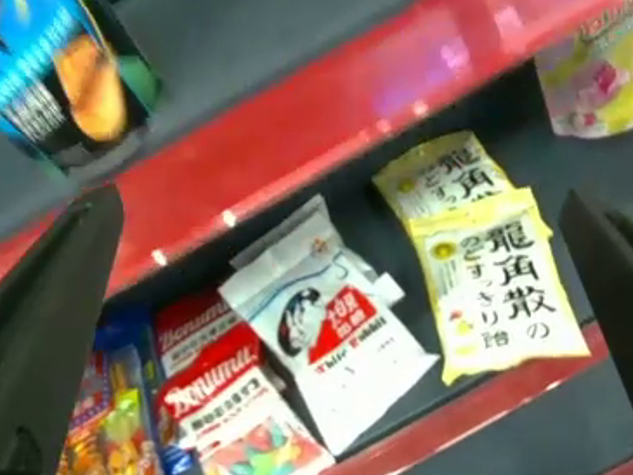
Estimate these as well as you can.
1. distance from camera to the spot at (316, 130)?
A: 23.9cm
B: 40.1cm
A: 23.9cm
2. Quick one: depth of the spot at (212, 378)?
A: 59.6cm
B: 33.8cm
A: 59.6cm
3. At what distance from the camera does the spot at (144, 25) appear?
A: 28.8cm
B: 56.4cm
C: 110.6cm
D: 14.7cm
A: 28.8cm
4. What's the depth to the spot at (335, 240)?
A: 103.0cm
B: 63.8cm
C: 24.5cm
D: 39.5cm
B: 63.8cm
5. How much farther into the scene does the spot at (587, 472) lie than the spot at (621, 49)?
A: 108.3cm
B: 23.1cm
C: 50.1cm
B: 23.1cm
